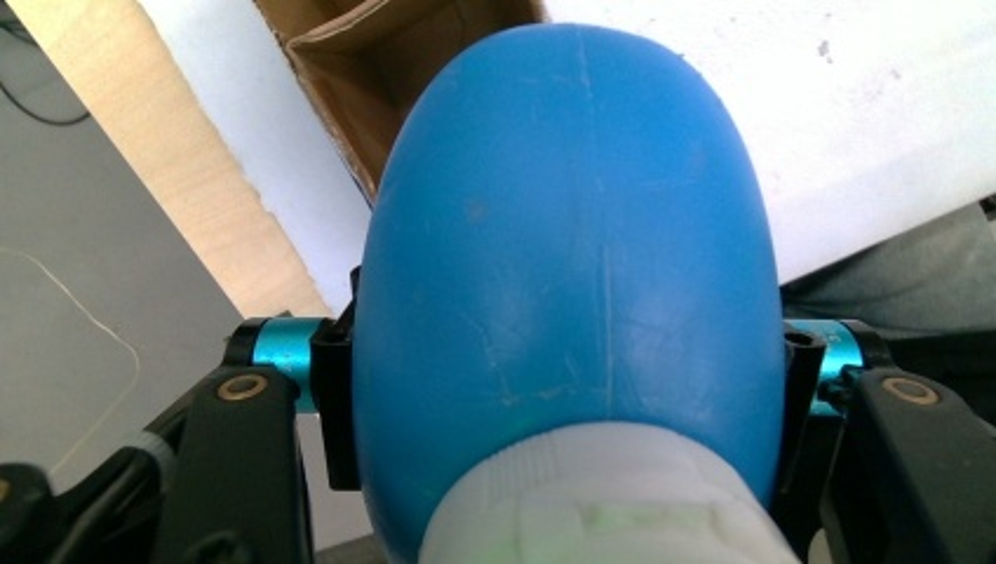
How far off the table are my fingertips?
The drop is 28.6 centimetres.
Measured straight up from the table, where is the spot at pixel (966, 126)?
Its height is 0.0 centimetres.
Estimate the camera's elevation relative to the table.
The camera is at 38.9 centimetres.
